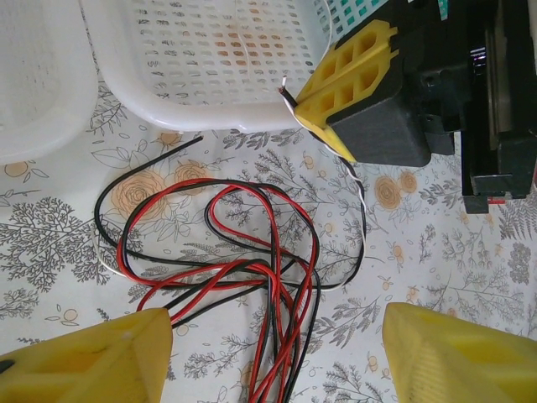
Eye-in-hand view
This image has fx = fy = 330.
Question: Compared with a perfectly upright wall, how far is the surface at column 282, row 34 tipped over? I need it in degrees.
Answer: 89 deg

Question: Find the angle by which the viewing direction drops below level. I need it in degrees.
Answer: 60 deg

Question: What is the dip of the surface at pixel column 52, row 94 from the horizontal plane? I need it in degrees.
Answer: 59 deg

